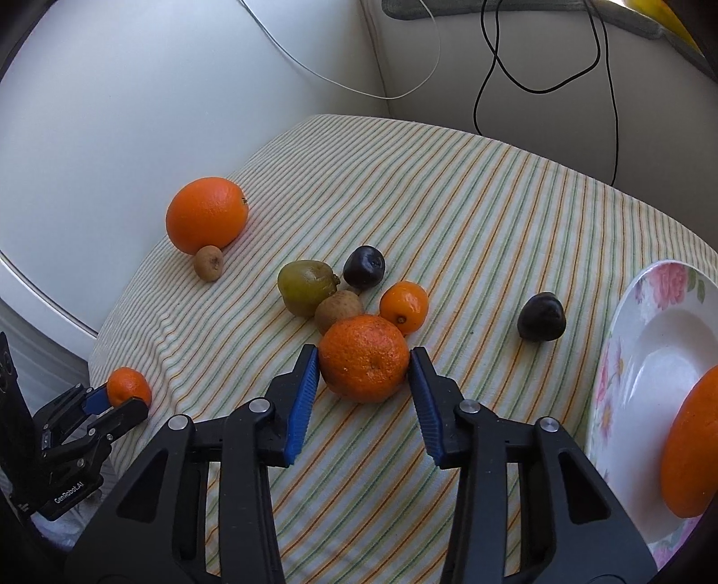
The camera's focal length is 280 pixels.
To land on the bigger mandarin, should the dark plum move up or down on screen?
=> down
What should the robot do to move the small orange fruit at 404,307 to where the dark plum at 363,265 is? Give the distances along the camera's left/right, up/down and forward/back.
=> 1.8 centimeters left / 2.0 centimeters up / 2.5 centimeters forward
Determine if the small kiwi sits right or left of the small orange fruit at 404,307 in the picture.
=> left
With respect to the small kiwi, is the bigger mandarin on the right or the left as seen in the photo?
=> right
is the small orange fruit at 404,307 farther from the camera than the small kiwi or closer? one word please
=> closer
Assess: is the dark plum too wide for a finger spread of 4 centimeters? Answer yes or no.
=> no
